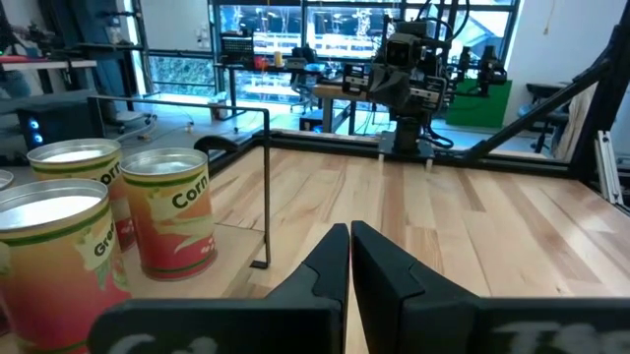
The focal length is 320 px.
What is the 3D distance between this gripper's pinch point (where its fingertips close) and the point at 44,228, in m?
0.169

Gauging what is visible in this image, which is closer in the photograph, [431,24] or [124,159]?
[124,159]

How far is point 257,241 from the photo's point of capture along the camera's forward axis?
342 mm

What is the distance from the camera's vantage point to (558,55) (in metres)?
3.933

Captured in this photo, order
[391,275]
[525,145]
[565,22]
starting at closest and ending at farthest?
[391,275] < [525,145] < [565,22]

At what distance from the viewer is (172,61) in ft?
14.825

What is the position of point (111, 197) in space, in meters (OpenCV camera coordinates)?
(-0.188, 0.015, 0.288)

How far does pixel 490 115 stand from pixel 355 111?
2.120 metres

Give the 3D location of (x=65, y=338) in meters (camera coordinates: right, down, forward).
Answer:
(-0.154, 0.097, 0.192)

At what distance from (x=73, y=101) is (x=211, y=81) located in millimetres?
1994

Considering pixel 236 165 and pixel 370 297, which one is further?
pixel 236 165

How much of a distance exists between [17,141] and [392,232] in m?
3.673

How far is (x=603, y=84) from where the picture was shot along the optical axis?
0.618 m

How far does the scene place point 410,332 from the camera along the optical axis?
56mm

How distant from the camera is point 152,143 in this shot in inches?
131.15

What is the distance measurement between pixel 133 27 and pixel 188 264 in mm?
4787

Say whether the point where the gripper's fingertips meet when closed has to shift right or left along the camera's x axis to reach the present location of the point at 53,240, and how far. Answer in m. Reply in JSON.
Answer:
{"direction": "left", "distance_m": 0.156}

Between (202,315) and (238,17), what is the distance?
4.860 m

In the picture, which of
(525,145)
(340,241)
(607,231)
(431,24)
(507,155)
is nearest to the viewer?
(340,241)

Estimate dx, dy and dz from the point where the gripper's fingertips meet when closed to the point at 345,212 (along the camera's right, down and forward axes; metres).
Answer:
(0.032, 0.032, 0.393)

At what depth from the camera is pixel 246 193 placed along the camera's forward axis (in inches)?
21.75

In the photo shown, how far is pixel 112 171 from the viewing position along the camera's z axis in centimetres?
28.6

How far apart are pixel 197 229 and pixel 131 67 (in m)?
4.536

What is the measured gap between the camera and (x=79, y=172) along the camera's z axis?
10.44 inches

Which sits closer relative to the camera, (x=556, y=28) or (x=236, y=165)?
(x=236, y=165)

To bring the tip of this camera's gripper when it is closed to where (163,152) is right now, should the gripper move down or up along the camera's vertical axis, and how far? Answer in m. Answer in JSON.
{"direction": "up", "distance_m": 0.044}

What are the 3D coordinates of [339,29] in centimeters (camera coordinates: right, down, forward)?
(26.5, -191.9, 402.8)
